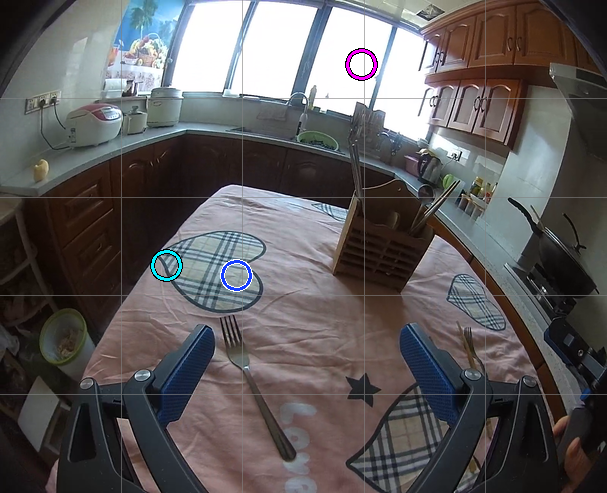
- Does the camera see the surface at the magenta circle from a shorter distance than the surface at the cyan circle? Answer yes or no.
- No
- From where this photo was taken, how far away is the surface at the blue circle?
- I'd estimate 380 mm.
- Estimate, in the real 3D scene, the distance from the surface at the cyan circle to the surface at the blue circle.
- The distance is about 123 mm.
